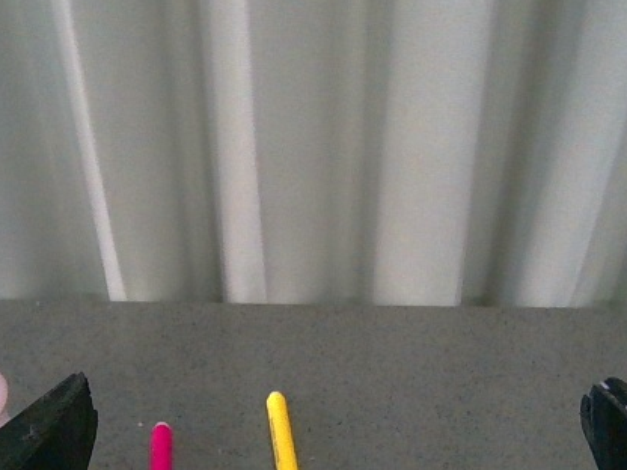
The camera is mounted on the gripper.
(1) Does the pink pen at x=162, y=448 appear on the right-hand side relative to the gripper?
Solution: No
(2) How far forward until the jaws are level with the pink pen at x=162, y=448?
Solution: Roughly 249 millimetres
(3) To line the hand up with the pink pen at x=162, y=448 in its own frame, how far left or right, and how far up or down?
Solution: 100 millimetres to the left, then 284 millimetres down
